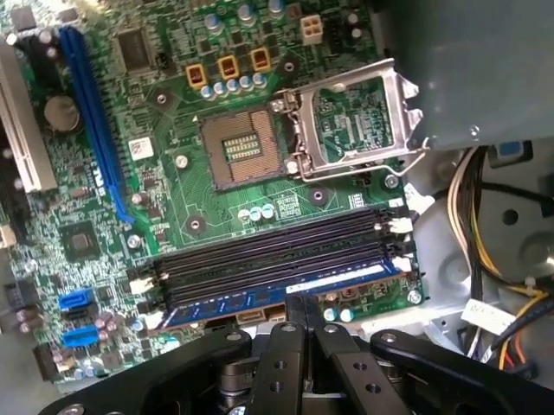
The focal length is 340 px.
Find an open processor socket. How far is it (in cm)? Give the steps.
Location: (242, 152)
Opposite edges: (232, 113), (250, 183)
Apparent size = √((250 - 232)² + (183 - 113)²) = 72 px
Real size ≈ 4.1 cm
Depth = focal length · real size / apparent size = 340 · 4.1 / 72 = 19.4 cm
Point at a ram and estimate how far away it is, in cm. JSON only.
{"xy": [260, 296], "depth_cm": 19.1}
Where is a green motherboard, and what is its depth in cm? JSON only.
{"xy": [173, 203], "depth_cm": 20.2}
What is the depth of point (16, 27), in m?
0.189
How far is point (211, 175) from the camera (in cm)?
19.7
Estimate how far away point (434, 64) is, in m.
0.148
